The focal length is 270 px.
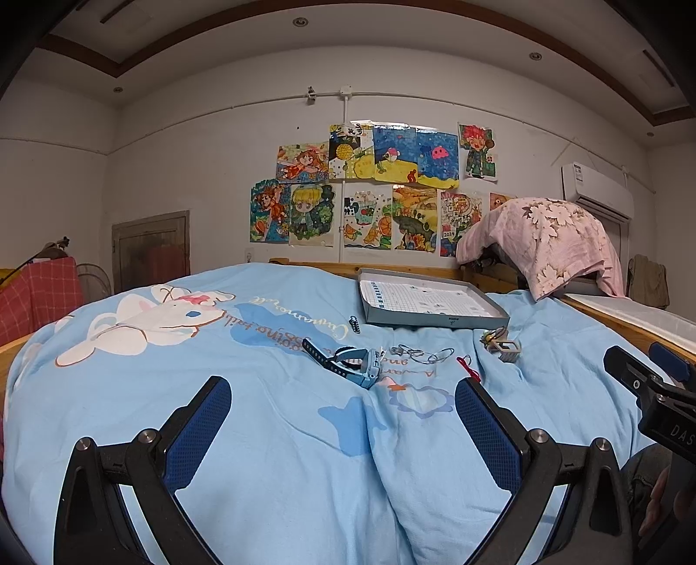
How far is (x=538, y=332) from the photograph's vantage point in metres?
0.432

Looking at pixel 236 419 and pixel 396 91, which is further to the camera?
pixel 396 91

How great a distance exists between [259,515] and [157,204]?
80.41 inches

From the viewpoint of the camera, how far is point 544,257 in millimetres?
618

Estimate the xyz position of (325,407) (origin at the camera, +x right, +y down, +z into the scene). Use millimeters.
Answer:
(-19, 108, 265)

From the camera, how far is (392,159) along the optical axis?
4.340 feet

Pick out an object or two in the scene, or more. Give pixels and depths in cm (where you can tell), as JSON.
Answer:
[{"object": "blue watch", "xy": [355, 363]}, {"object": "small dark clip", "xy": [355, 324], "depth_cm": 51.7}, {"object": "small red clasp", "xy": [465, 363]}, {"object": "light blue bedspread", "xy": [283, 456], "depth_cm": 18.6}, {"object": "shallow grey tray", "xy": [431, 320], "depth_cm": 52.5}]

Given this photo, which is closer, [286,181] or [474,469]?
[474,469]

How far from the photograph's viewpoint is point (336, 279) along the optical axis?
0.676 meters

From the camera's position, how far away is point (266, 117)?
4.305 feet

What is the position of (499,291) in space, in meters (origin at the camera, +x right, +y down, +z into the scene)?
(0.677, -0.051, 1.031)

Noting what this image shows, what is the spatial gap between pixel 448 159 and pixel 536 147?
2.279 feet

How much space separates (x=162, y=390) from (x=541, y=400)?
1.449 feet

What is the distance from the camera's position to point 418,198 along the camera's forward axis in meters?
1.360

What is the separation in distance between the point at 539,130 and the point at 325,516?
6.926 ft

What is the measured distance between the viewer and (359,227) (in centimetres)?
142.5

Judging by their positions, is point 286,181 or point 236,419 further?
point 286,181

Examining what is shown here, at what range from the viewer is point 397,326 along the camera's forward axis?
0.548 meters
